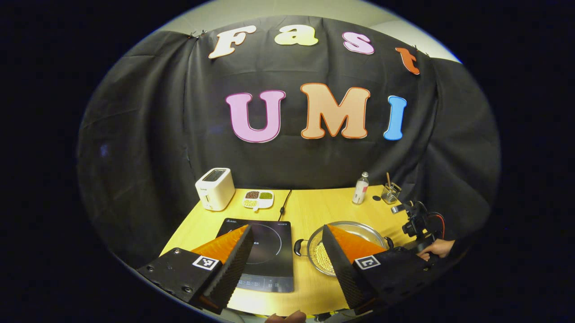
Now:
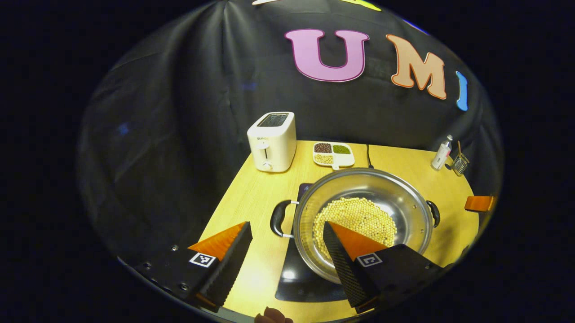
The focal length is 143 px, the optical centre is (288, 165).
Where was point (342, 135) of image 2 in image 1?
[271, 183]
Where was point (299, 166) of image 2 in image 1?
[233, 207]
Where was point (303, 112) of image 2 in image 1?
[240, 166]
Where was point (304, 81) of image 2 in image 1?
[239, 141]
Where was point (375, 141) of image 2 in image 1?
[299, 186]
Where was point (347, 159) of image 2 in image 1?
[267, 203]
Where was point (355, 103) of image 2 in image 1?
[275, 158]
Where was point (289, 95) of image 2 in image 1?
[230, 152]
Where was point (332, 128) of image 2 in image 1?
[263, 178]
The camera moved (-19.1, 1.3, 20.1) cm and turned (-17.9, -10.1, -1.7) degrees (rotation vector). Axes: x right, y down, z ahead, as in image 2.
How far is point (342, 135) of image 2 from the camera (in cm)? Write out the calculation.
In image 1: (271, 183)
Lens distortion: too large to triangulate
Depth by eye ≈ 57.6 cm
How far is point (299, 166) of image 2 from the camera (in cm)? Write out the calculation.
In image 1: (233, 207)
Lens distortion: too large to triangulate
Depth by eye ≈ 48.7 cm
